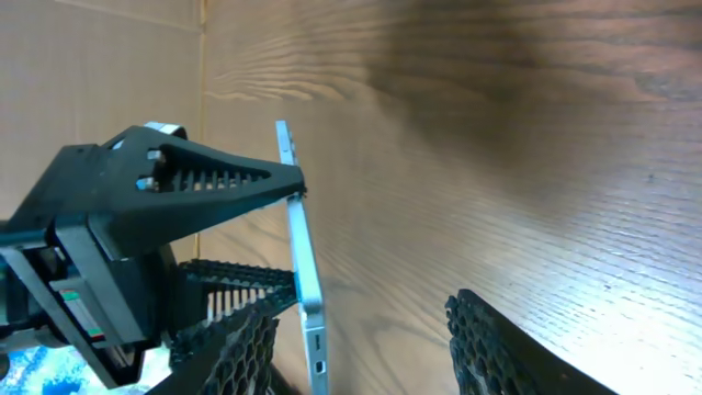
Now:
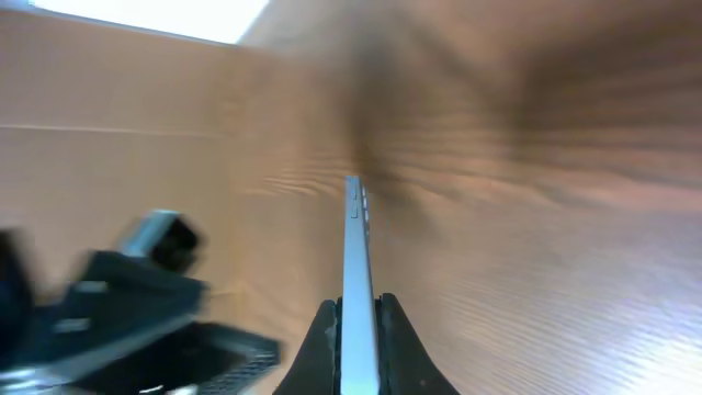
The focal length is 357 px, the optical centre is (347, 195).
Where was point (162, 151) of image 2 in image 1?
[126, 38]
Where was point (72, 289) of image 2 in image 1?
moved
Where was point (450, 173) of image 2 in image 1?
[505, 63]
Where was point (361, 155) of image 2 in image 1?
[380, 45]
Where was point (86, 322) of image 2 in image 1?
moved
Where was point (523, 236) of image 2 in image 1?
[602, 142]
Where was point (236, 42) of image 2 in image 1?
out of view
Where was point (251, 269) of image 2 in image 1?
hidden
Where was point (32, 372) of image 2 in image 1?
moved
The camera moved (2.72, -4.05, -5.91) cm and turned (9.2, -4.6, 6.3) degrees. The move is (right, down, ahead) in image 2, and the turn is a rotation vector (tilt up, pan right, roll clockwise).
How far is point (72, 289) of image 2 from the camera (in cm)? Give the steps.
Match in image 1: it moved, so can't triangulate
Depth by eye ≈ 18.2 cm
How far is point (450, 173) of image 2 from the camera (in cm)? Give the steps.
Match in image 1: (505, 63)
Lens distortion: small
With the camera's turn undone = (505, 63) rotated by (-9.2, 4.6, -6.3) degrees = (519, 104)
Shift in x = 519 − 450 = 69 px
Pixels from centre = 519 − 347 = 172 px
Depth = (focal length × move right − pixels from centre × move ahead) ÷ shift = (357 × 2.72 − 172 × (-5.91)) ÷ 69 = (971.04 − (-1016.52)) ÷ 69 = 1987.56 ÷ 69 = 28.8 cm
